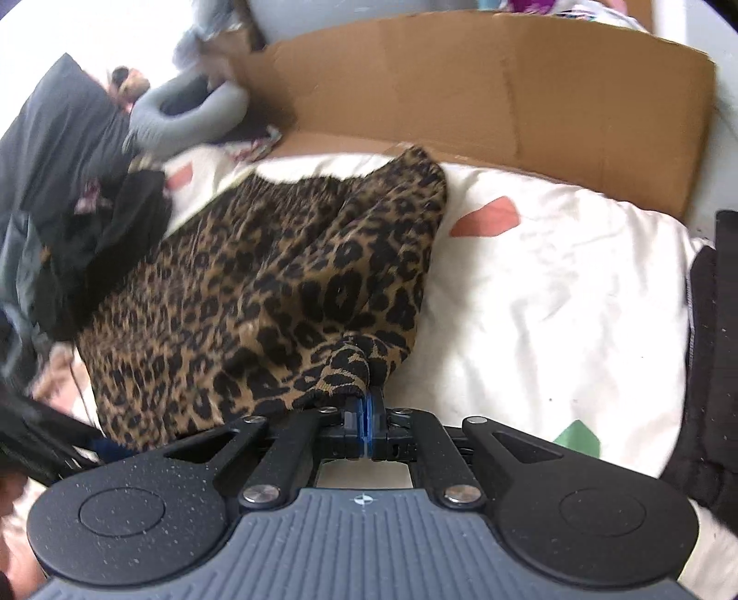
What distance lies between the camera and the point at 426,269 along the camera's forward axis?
10.91 inches

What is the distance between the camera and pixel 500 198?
1.073ft

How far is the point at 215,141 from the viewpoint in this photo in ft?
1.87

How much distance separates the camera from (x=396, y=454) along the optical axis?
92mm

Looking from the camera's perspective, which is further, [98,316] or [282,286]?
[98,316]

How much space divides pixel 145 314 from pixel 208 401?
0.20 metres

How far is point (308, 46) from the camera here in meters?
0.45

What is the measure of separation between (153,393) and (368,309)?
0.701ft

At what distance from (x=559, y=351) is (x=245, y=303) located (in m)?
0.24

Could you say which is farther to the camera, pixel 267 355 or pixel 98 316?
pixel 98 316

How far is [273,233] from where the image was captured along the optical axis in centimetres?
35.2

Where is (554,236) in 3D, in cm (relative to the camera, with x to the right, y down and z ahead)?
(17.3, -7.3, 28.0)

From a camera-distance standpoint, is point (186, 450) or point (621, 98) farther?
point (621, 98)

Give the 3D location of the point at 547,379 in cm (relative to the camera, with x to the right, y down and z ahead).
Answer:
(12.3, 4.4, 21.1)

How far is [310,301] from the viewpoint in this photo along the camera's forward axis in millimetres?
247

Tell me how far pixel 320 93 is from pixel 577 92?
0.45 m

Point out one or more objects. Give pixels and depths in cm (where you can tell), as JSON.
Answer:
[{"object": "cardboard", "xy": [485, 92], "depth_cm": 32.6}, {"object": "garment", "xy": [258, 286]}]

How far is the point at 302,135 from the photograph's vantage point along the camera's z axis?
63.3cm
